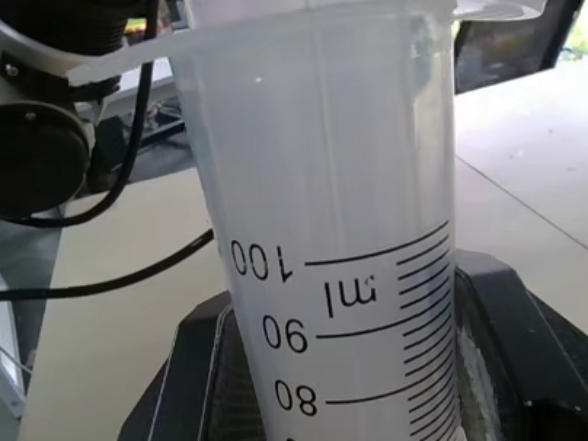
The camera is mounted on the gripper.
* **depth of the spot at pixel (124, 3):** 0.242 meters
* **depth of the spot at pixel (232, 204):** 0.070 meters
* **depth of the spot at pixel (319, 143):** 0.065 meters
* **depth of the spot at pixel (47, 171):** 0.265 meters
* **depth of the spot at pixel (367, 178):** 0.066 meters
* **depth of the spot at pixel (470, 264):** 0.081 meters
